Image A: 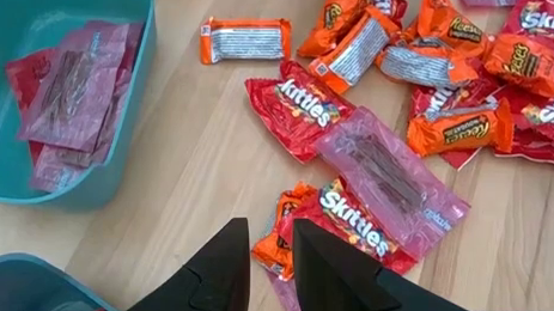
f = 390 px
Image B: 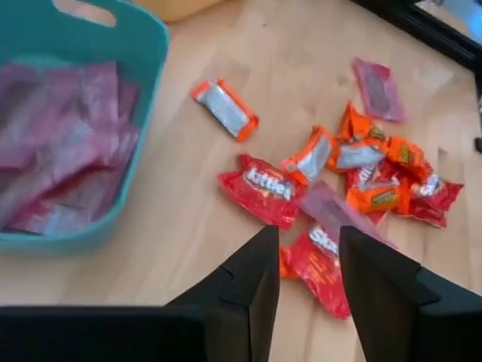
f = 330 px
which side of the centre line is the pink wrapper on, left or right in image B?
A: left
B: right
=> B: right
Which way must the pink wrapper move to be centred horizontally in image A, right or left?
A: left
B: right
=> A: left
